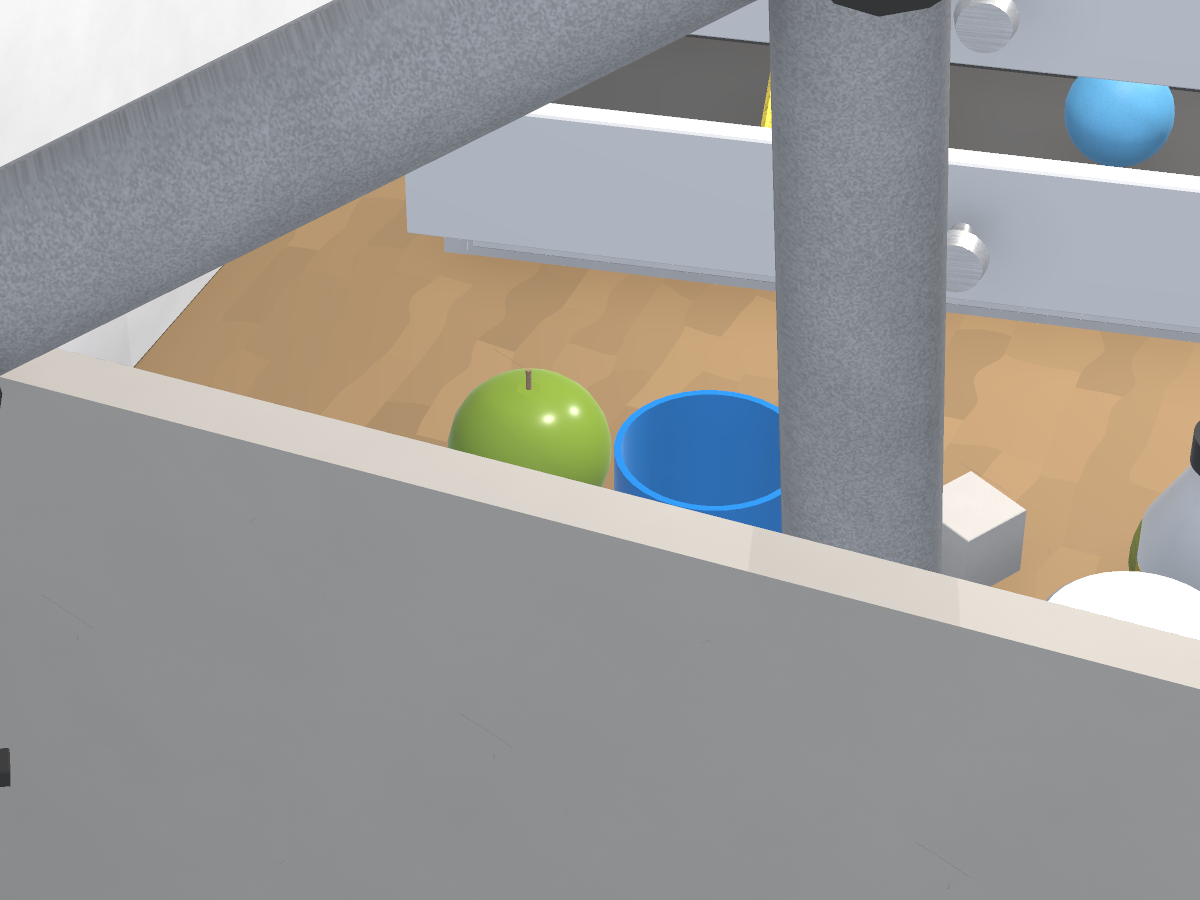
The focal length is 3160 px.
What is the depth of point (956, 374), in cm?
149.7
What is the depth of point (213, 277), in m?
1.559
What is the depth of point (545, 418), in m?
1.366
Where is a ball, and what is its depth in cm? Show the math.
Location: (1118, 120)
Endpoints: (1064, 118), (1170, 129)
Apparent size = √((1170 − 1064)² + (129 − 118)²) = 107 px
Real size ≈ 4.8 cm
Distance = focal length × real size ÷ apparent size = 3160 × 4.8 ÷ 107 = 141.8 cm
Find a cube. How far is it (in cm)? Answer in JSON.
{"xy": [980, 531], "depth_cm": 135.0}
